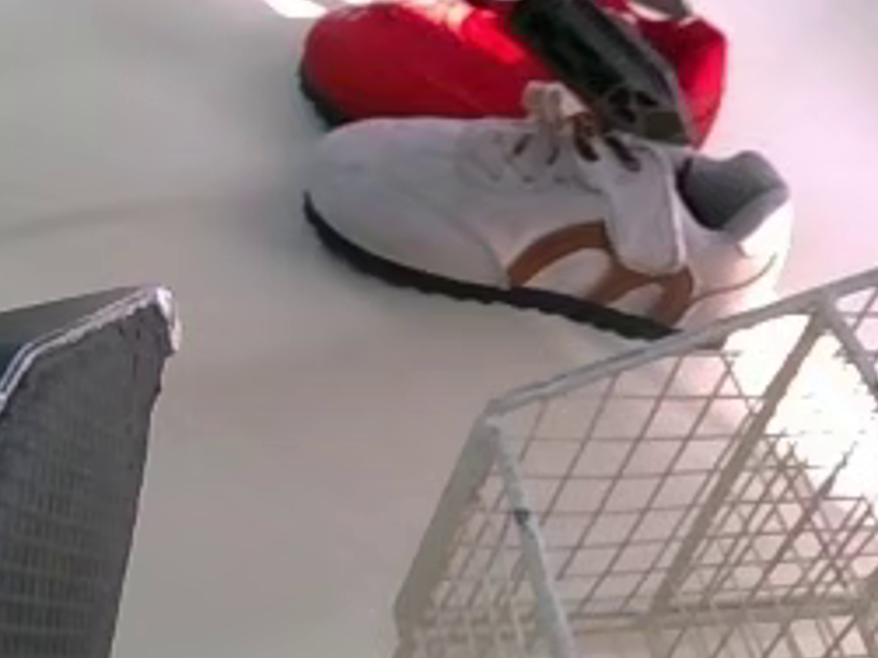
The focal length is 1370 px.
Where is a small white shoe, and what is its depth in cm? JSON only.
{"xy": [550, 215], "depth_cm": 43.2}
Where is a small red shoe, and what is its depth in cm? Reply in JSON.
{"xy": [411, 57], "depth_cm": 48.4}
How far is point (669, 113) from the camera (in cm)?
43.0
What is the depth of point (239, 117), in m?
0.489
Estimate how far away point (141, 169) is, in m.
0.453
